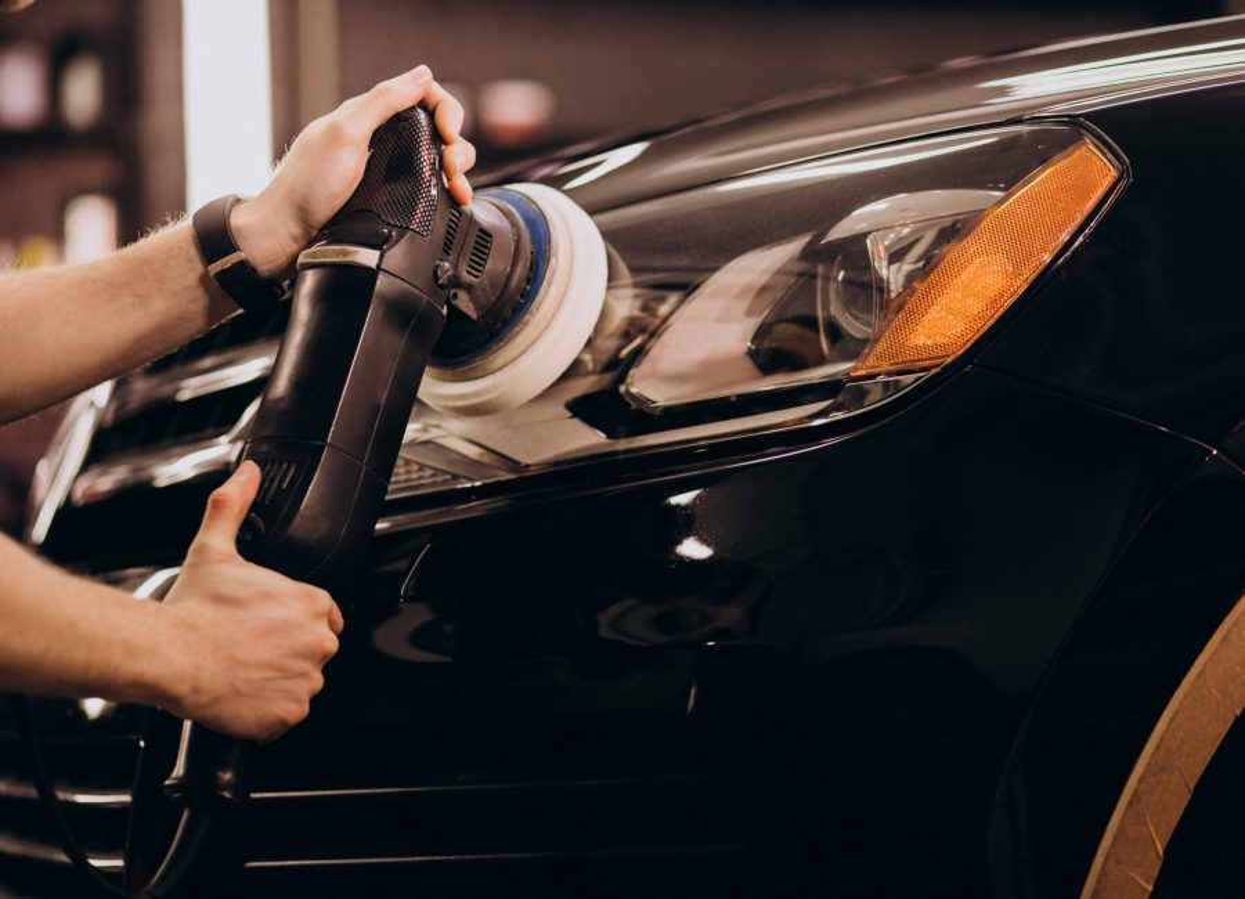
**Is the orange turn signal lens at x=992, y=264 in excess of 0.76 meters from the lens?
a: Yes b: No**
a: Yes

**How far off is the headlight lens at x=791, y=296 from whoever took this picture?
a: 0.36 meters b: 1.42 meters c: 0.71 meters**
b: 1.42 meters

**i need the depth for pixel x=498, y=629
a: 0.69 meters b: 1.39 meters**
b: 1.39 meters

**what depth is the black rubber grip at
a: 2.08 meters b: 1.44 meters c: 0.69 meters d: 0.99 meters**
b: 1.44 meters

